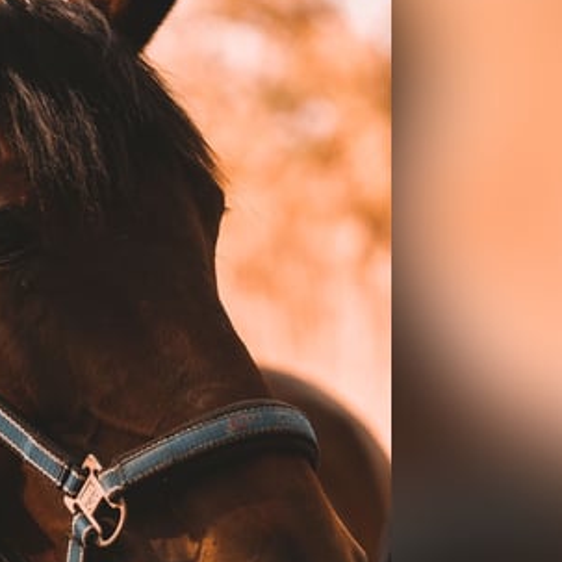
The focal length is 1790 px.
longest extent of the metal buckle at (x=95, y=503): 0.06 metres
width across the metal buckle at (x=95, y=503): 0.04 metres
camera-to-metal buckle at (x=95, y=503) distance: 1.28 metres
